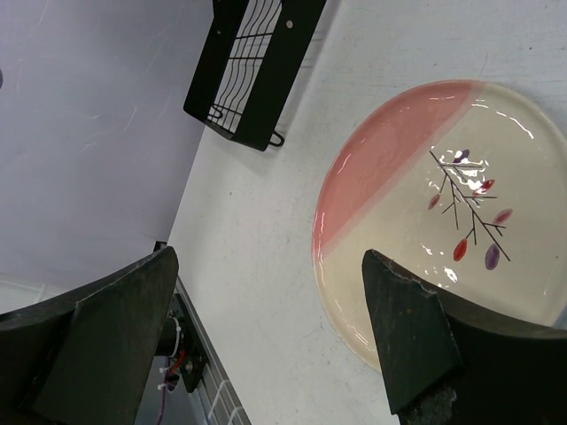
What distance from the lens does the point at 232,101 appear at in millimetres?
588

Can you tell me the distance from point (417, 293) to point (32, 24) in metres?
0.80

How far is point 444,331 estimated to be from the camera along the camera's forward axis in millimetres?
74

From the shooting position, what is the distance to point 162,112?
76.1 centimetres

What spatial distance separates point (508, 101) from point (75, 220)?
811 millimetres

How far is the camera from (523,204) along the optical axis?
191 millimetres

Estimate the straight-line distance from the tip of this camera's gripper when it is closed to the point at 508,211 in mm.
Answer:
144

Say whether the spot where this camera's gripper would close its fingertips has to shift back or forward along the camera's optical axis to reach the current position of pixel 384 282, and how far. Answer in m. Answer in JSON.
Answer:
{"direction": "back", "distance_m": 0.031}

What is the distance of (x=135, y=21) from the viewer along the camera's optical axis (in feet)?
2.23

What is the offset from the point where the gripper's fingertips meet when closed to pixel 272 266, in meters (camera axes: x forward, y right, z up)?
(0.274, -0.007, -0.044)

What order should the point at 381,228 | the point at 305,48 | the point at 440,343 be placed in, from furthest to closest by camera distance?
1. the point at 305,48
2. the point at 381,228
3. the point at 440,343

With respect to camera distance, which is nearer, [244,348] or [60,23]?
[244,348]

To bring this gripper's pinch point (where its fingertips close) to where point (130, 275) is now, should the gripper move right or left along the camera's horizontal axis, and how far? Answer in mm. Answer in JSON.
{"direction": "left", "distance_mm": 41}

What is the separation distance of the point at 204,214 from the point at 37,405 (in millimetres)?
599

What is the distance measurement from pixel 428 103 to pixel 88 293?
251 millimetres

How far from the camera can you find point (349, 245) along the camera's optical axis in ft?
0.98

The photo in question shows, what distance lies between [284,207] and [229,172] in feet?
0.67

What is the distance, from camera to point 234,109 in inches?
23.00

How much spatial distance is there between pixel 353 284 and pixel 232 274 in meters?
0.26

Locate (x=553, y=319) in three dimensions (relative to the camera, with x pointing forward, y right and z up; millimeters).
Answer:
(170, 133, -50)

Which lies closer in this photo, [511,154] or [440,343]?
[440,343]

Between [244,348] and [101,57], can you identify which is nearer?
[244,348]

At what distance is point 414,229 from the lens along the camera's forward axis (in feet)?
0.81

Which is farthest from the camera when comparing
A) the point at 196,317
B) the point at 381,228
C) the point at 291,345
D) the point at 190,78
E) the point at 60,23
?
the point at 190,78

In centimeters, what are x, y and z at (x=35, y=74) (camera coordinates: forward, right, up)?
(64.0, -46.3, 26.7)

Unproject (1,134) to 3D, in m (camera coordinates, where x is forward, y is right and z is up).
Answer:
(0.647, -0.533, 0.158)

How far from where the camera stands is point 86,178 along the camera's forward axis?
73.7 centimetres
